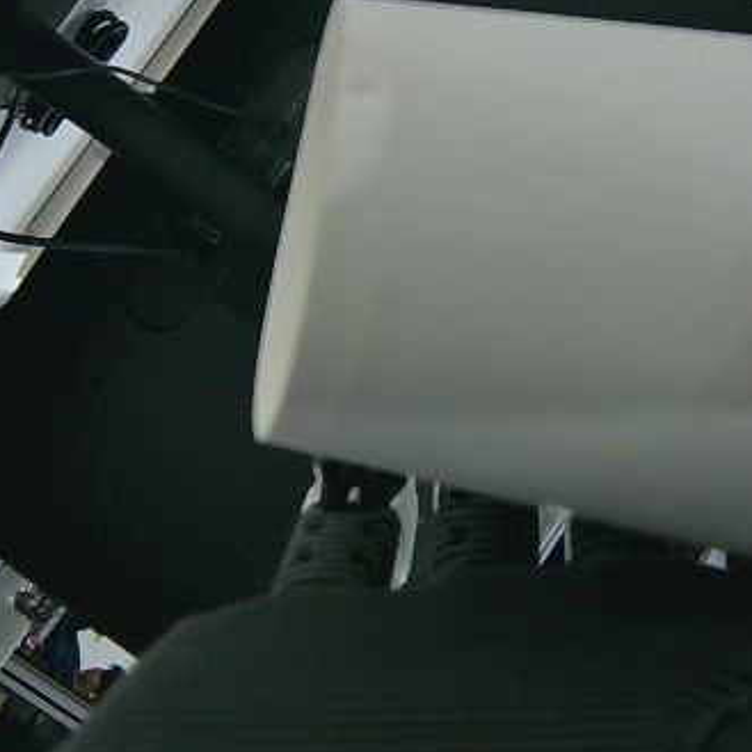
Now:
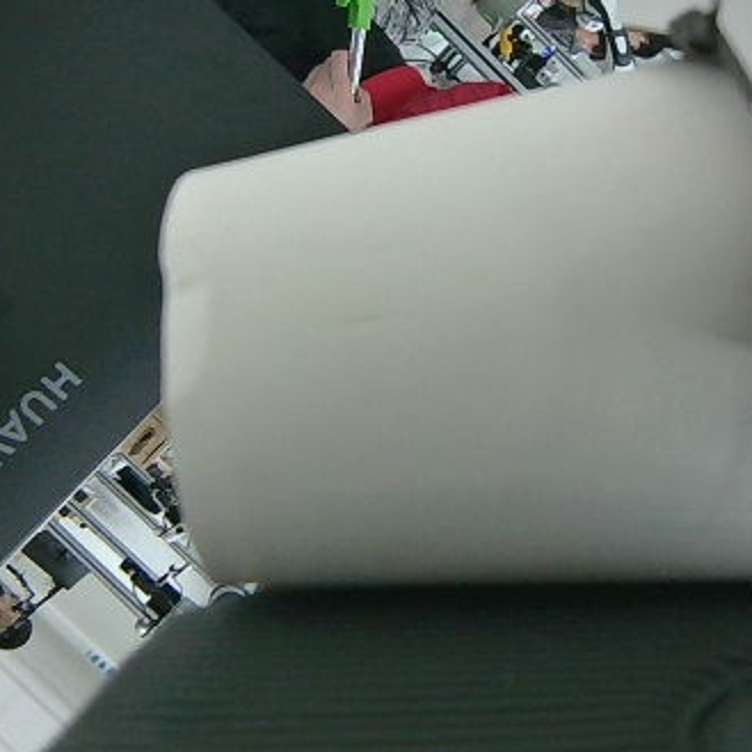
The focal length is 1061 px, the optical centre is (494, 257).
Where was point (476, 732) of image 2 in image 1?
on the gripper
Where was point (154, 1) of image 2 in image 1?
out of view
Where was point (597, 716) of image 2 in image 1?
on the gripper
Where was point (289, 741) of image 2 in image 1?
on the gripper
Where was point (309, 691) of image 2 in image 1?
on the gripper
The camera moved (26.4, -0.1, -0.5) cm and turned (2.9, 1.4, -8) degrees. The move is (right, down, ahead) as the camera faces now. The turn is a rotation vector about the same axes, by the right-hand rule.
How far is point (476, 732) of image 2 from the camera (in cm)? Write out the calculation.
In image 1: it moves with the camera, so can't triangulate
Depth by eye: about 9.3 cm
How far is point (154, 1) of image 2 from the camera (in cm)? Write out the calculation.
In image 1: out of view, so can't triangulate
Depth by eye: about 63.7 cm
